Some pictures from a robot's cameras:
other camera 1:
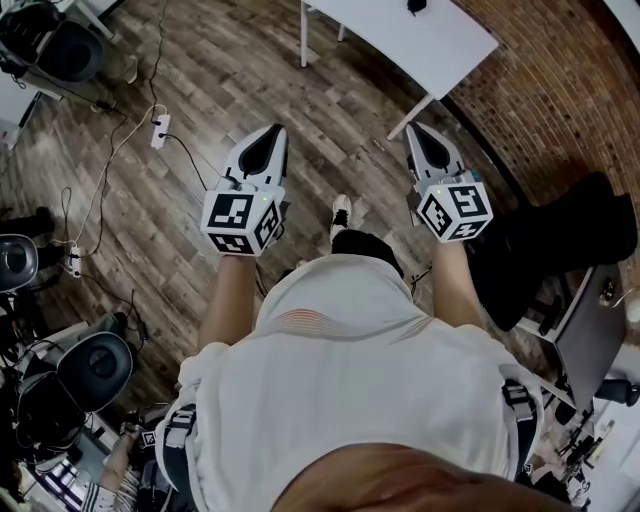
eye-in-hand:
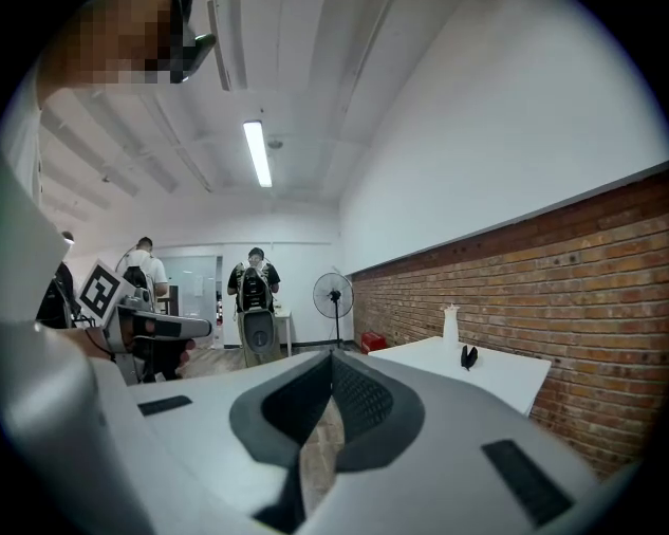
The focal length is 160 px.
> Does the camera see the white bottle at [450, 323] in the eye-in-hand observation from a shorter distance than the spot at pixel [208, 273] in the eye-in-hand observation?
yes
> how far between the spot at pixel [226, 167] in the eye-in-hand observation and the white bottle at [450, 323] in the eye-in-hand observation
3.75 m
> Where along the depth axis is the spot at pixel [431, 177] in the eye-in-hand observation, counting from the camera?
0.99 m
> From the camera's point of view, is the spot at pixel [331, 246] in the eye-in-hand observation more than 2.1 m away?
yes
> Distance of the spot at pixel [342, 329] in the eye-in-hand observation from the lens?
3.07 m
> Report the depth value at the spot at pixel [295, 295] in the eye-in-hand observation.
3.02 m
